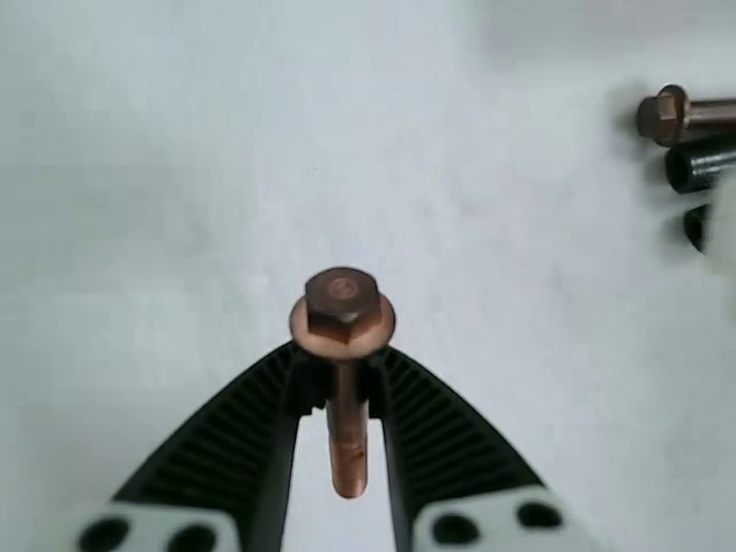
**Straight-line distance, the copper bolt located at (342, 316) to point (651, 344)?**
Approx. 0.155 m.

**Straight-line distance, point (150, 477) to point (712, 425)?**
Approx. 0.218 m.

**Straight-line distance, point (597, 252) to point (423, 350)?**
Approx. 0.079 m.

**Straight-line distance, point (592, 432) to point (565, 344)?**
Approx. 0.039 m.

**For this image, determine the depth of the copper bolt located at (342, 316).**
Approx. 0.110 m.

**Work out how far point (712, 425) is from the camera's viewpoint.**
Approx. 0.212 m.

